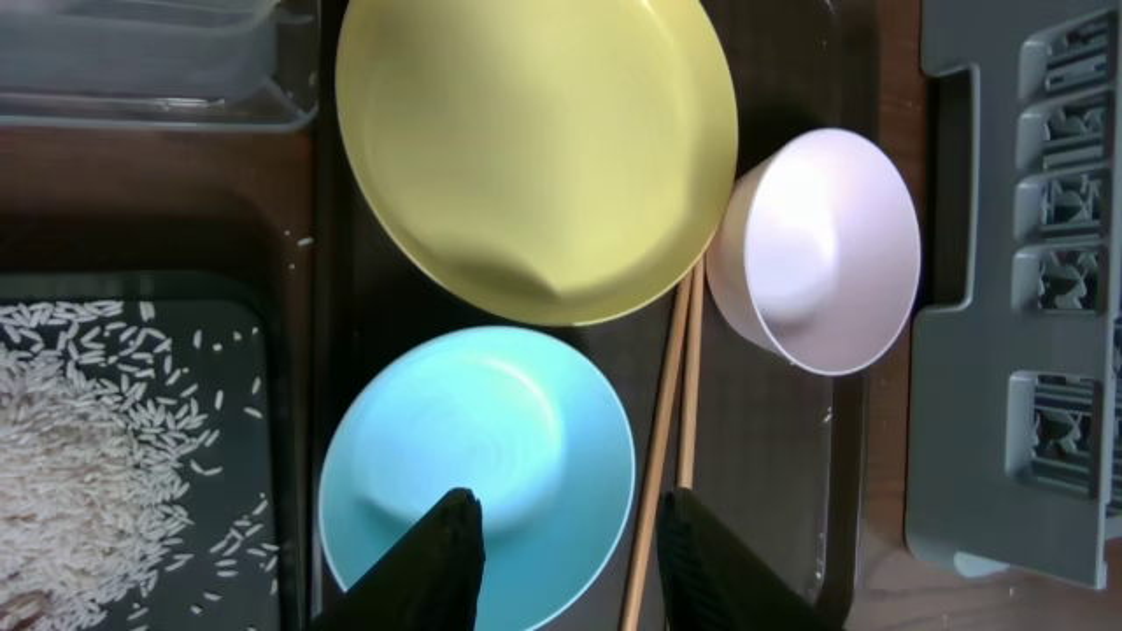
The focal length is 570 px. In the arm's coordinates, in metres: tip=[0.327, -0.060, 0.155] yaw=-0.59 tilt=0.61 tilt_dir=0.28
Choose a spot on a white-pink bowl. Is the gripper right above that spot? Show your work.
White-pink bowl: pixel (812, 260)
Spot straight below the gripper: (408, 394)
Gap right in the picture ≈ 0.223 m
Gap up in the picture ≈ 0.068 m
Picture right, in the arm's axes = (cos(yaw), sin(yaw)) = (cos(-0.59), sin(-0.59)) = (0.831, -0.556)
Picture up, in the arm's axes = (-sin(yaw), cos(yaw)) = (0.556, 0.831)
Move = gap right × picture right + gap up × picture up = 0.223 × (0.831, -0.556) + 0.068 × (0.556, 0.831) = (0.223, -0.067) m
New position = tip + move = (0.327, -0.060) + (0.223, -0.067) = (0.550, -0.127) m
Length of the move = √(0.223² + (-0.067)²) = 0.233 m
Lined up (within 0.02 m)? 0.233 ≥ 0.02, so no
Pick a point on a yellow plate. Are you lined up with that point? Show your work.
Yellow plate: pixel (539, 111)
Spot straight below the gripper: (408, 394)
Gap right in the picture ≈ 0.057 m
Gap up in the picture ≈ 0.127 m
Picture right, in the arm's axes = (cos(yaw), sin(yaw)) = (cos(-0.59), sin(-0.59)) = (0.831, -0.556)
Picture up, in the arm's axes = (-sin(yaw), cos(yaw)) = (0.556, 0.831)
Move = gap right × picture right + gap up × picture up = 0.057 × (0.831, -0.556) + 0.127 × (0.556, 0.831) = (0.118, 0.074) m
New position = tip + move = (0.327, -0.060) + (0.118, 0.074) = (0.445, 0.014) m
Length of the move = √(0.118² + 0.074²) = 0.139 m
Lined up (within 0.02 m)? 0.139 ≥ 0.02, so no
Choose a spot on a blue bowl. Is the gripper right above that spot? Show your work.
Blue bowl: pixel (488, 414)
Spot straight below the gripper: (408, 394)
Gap right in the picture ≈ 0.036 m
Gap up in the picture ≈ -0.010 m
Picture right, in the arm's axes = (cos(yaw), sin(yaw)) = (cos(-0.59), sin(-0.59)) = (0.831, -0.556)
Picture up, in the arm's axes = (-sin(yaw), cos(yaw)) = (0.556, 0.831)
Move = gap right × picture right + gap up × picture up = 0.036 × (0.831, -0.556) + (-0.010) × (0.556, 0.831) = (0.024, -0.028) m
New position = tip + move = (0.327, -0.060) + (0.024, -0.028) = (0.351, -0.088) m
Length of the move = √(0.024² + (-0.028)²) = 0.037 m
Lined up (within 0.02 m)? 0.037 ≥ 0.02, so no
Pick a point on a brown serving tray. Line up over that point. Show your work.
Brown serving tray: pixel (781, 461)
Spot straight below the gripper: (408, 394)
Gap right in the picture ≈ 0.211 m
Gap up in the picture ≈ -0.049 m
Picture right, in the arm's axes = (cos(yaw), sin(yaw)) = (cos(-0.59), sin(-0.59)) = (0.831, -0.556)
Picture up, in the arm's axes = (-sin(yaw), cos(yaw)) = (0.556, 0.831)
Move = gap right × picture right + gap up × picture up = 0.211 × (0.831, -0.556) + (-0.049) × (0.556, 0.831) = (0.148, -0.158) m
New position = tip + move = (0.327, -0.060) + (0.148, -0.158) = (0.475, -0.218) m
Length of the move = √(0.148² + (-0.158)²) = 0.216 m
Lined up before moving (within 0.02 m)? 0.216 ≥ 0.02, so no
